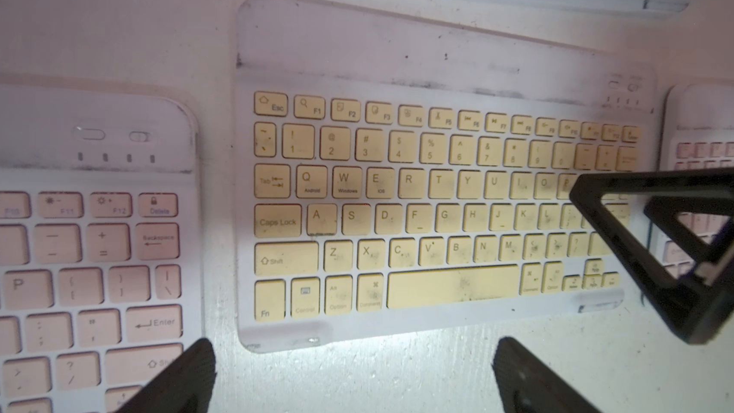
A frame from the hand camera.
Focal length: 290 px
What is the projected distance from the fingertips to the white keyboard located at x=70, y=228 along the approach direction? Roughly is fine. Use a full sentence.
The along-axis distance from the fingertips to the white keyboard located at x=70, y=228 works out to 3 centimeters.
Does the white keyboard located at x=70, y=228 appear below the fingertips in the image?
No.
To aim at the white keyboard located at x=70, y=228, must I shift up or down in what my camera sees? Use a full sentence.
In the camera picture, the vertical way to aim at the white keyboard located at x=70, y=228 is up.
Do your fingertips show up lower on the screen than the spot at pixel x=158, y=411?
No.
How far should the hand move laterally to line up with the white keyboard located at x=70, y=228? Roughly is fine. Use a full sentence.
Relative to the jaws, the side-to-side position of the white keyboard located at x=70, y=228 is 11 centimeters to the left.
